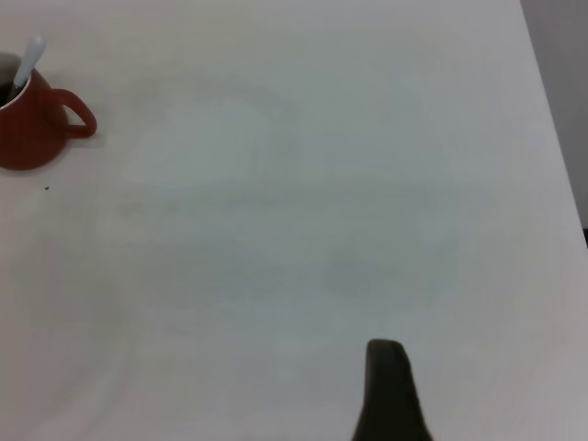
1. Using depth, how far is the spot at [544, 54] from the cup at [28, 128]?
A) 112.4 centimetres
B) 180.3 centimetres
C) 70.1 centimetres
C) 70.1 centimetres
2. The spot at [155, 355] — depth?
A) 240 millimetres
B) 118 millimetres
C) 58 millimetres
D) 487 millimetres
D) 487 millimetres
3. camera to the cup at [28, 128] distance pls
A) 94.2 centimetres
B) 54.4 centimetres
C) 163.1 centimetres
B) 54.4 centimetres
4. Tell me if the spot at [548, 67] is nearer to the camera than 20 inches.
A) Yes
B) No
B) No
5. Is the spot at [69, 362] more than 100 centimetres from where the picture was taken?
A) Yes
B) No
B) No
